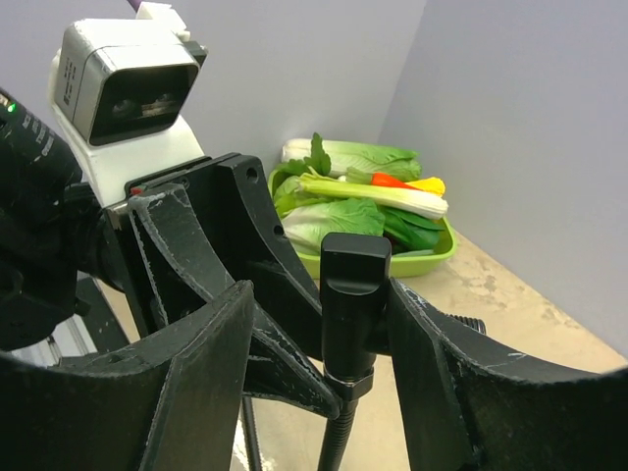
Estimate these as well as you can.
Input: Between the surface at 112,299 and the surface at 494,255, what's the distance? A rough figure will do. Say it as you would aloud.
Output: Seventy-six centimetres.
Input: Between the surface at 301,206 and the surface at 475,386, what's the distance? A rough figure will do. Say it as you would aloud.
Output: Sixty-two centimetres.
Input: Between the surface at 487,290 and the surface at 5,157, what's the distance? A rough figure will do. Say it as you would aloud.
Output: Seventy-eight centimetres.
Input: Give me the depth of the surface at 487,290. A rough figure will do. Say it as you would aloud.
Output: Seventy-eight centimetres.
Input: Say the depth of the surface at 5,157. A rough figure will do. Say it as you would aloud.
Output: Seventeen centimetres.
